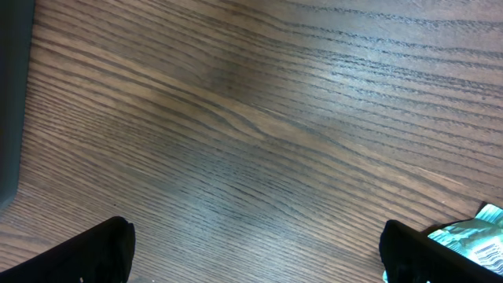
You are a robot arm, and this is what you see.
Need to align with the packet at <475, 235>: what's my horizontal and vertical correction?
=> right: 147 mm, down: 55 mm
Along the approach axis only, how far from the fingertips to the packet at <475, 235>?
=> approximately 51 mm
